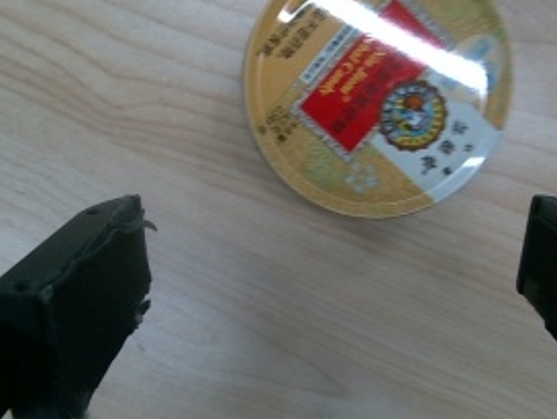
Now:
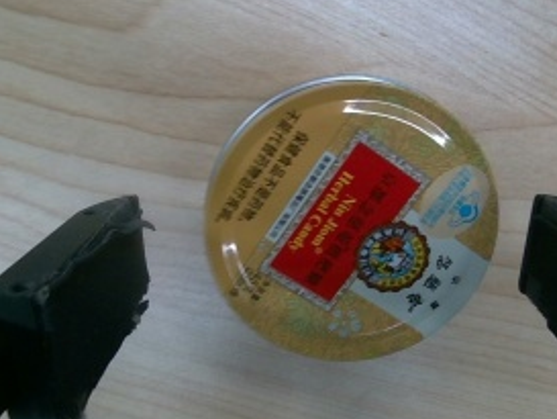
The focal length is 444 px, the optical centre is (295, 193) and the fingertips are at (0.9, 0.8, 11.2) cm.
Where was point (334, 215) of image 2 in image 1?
[364, 64]
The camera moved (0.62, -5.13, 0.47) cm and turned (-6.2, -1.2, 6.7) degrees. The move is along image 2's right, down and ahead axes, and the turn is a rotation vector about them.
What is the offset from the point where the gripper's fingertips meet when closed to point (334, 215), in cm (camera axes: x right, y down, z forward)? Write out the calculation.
Match in image 1: (364, 64)
Lens distortion: small
Corrected for the turn = (364, 64) rotated by (6.2, 1.2, -6.7) degrees = (357, 1)
Disparity in y = 1 - 215 = -214 px
Pixels from centre = 1 - 193 = -192 px
Depth = (focal length * move down - pixels from centre * move ahead) / disparity = (444 * (-5.13) - (-192) * 0.47) / (-214) = (-2277.72 - (-90.24)) / (-214) = -2187.48 / (-214) = 10.2 cm
Right of the camera = (x - centre x) * depth / focal length = (334 - 295) * 10.2 / 444 = 0.9 cm
Down from the camera = (y - centre y) * depth / focal length = (215 - 193) * 10.2 / 444 = 0.5 cm
Offset = (right, down, depth) - fingertips = (0.9, 0.5, 10.2) - (0.9, 0.8, 11.2) = (0.0, -0.3, -1.0) cm
Between the fingers? yes
